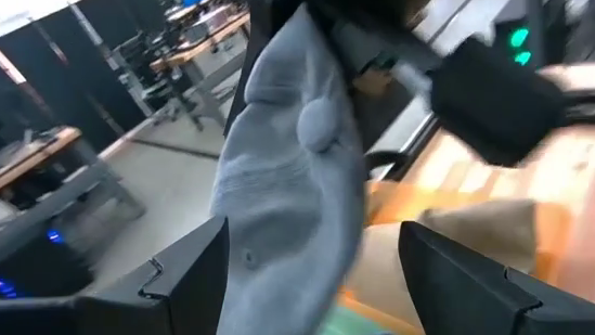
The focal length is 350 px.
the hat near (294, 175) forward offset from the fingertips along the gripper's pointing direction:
0.04 m
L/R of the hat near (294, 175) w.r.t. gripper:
left
